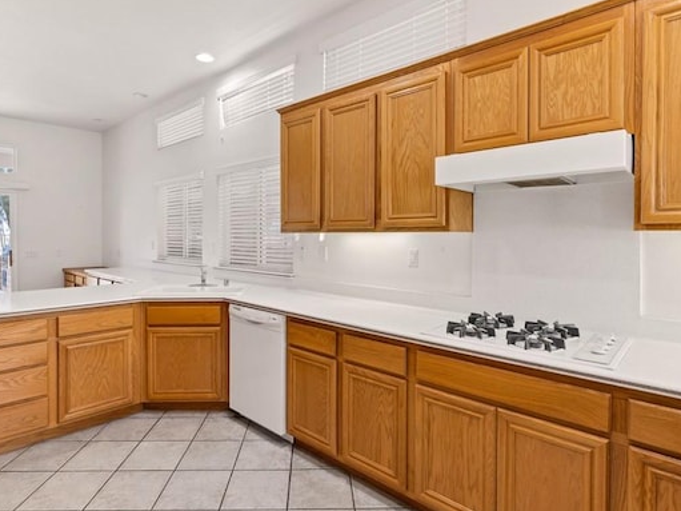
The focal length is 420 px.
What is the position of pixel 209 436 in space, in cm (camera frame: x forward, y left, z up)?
(289, 92, -127)

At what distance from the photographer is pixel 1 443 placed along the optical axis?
2.57m

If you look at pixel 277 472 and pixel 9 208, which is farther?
pixel 9 208

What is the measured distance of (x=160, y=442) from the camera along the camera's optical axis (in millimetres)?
2798

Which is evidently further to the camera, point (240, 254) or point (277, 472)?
point (240, 254)

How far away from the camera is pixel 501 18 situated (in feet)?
7.66

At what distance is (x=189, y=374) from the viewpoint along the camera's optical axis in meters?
3.25

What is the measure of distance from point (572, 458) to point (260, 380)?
6.37 feet

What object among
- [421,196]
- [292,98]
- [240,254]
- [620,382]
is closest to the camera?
[620,382]

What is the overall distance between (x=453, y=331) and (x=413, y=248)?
2.84 feet

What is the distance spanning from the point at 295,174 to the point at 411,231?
1.07 metres

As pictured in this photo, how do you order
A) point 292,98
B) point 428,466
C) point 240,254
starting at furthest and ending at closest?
1. point 240,254
2. point 292,98
3. point 428,466

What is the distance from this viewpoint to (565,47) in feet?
5.99

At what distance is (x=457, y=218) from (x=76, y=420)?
2928 millimetres

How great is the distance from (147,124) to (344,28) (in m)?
3.55

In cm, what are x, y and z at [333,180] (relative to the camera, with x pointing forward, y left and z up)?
(280, 5, 50)

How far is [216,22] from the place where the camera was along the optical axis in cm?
325

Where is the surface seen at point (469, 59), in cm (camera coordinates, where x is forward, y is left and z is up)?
(213, -65, 99)

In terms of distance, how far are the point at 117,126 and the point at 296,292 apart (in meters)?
4.66

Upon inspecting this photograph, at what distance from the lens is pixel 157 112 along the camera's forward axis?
5299 millimetres

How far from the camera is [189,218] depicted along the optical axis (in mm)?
4934

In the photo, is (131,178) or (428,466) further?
(131,178)

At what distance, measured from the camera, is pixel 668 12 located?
161 centimetres
